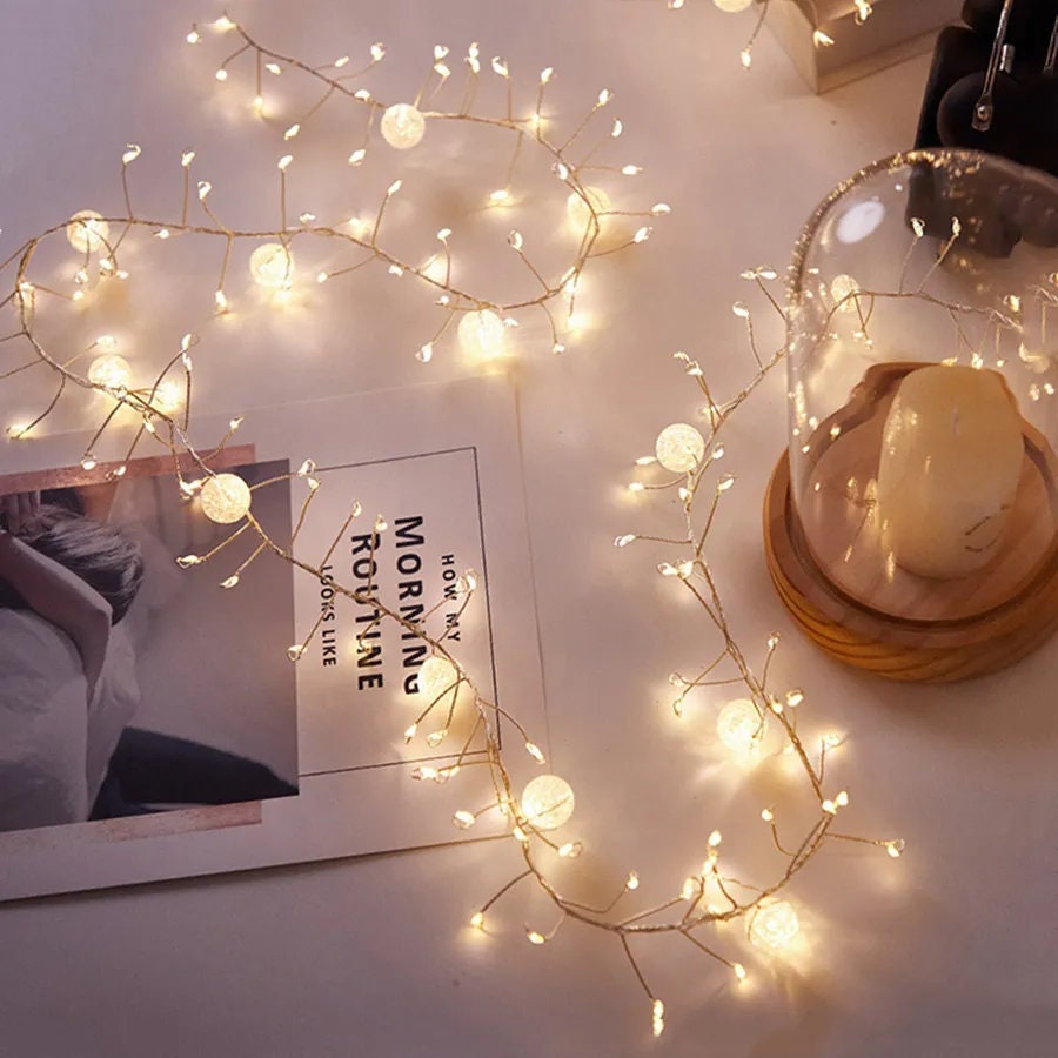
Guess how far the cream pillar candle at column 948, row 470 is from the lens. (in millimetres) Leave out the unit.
663

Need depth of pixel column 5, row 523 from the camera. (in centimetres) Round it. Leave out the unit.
77

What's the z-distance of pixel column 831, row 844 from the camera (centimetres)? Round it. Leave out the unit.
68

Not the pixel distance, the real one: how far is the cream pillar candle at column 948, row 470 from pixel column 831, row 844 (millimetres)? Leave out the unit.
131

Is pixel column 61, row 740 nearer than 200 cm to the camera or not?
yes

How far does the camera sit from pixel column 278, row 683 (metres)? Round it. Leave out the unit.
0.73

